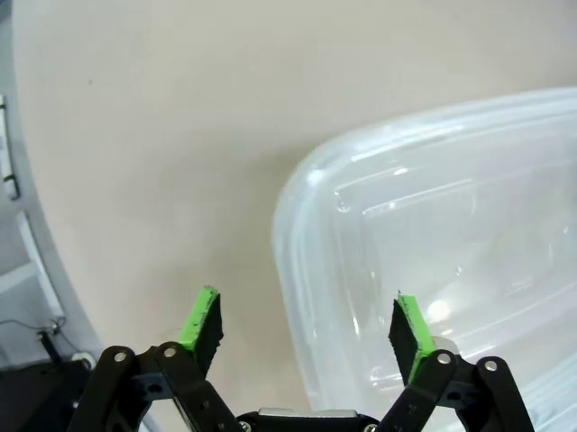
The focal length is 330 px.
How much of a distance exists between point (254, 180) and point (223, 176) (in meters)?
0.02

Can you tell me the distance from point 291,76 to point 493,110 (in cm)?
14.0

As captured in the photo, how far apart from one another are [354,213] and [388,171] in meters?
0.03

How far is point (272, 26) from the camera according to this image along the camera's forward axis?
0.18m

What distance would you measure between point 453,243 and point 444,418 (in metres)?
0.16

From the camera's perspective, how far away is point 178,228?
204mm

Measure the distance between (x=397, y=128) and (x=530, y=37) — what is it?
147mm

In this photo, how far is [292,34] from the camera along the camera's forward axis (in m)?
0.18

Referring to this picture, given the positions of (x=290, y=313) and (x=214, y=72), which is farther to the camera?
(x=290, y=313)

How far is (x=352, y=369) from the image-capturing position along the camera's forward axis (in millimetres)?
222

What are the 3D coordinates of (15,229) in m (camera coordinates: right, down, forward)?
(-1.109, 0.037, 0.999)

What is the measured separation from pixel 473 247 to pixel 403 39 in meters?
0.15

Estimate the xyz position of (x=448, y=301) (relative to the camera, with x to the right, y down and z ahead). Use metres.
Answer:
(0.115, 0.058, 0.211)

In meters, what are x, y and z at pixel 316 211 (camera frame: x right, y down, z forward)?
(0.017, -0.006, 0.200)

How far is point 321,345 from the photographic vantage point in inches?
8.59

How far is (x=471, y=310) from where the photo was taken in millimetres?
212

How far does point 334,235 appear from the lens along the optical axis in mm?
203

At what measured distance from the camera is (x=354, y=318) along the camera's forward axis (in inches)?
8.42

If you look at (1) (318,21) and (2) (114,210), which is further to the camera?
(2) (114,210)

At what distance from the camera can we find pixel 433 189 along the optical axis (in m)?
0.20
